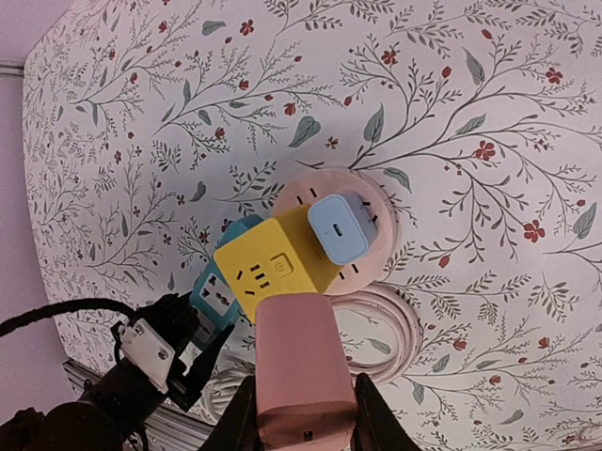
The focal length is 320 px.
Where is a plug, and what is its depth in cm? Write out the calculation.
Pixel: (343, 225)
Endpoints: (327, 196), (360, 256)
Span in pixels = √((360 - 327)² + (256 - 196)²) = 68 px
Real span ≈ 4.4 cm
Depth = focal length × real span / span in pixels = 320 × 4.4 / 68 = 20.7 cm
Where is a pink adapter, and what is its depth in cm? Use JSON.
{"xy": [306, 395], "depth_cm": 7.2}
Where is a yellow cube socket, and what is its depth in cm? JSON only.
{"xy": [278, 258], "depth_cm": 20.1}
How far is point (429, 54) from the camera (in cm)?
21.8
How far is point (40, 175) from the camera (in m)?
0.477
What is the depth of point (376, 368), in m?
0.281
